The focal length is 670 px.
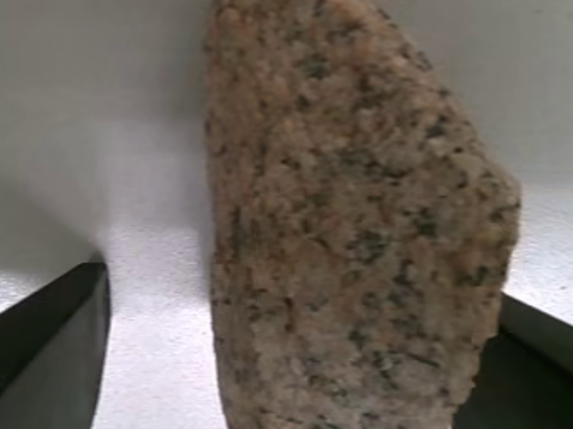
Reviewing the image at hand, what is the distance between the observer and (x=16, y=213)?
102 millimetres

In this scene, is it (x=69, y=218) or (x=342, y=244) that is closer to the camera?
(x=342, y=244)

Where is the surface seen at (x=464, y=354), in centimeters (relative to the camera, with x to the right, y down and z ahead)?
(1.9, 1.5, 7.7)

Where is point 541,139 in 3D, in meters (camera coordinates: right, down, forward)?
(0.042, -0.012, 0.115)

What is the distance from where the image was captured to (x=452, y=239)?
0.074 metres

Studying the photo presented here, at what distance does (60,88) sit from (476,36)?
6.4 cm

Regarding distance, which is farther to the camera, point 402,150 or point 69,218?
point 69,218

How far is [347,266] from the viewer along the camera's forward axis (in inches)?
3.11

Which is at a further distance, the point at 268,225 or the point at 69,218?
the point at 69,218

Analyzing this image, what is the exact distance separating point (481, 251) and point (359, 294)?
0.047 ft

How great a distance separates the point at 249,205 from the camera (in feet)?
0.278

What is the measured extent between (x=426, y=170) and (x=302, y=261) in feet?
0.060

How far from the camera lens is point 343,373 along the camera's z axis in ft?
0.268

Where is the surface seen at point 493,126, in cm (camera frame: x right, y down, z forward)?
(3.3, -1.4, 11.2)

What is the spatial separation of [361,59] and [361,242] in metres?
0.021

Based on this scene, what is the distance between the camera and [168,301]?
0.113 meters

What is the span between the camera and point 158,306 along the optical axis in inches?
4.47

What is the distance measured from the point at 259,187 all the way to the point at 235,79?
0.047 ft

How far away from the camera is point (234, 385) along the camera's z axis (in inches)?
3.66

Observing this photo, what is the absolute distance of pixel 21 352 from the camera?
7.2 centimetres

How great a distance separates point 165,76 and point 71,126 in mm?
16
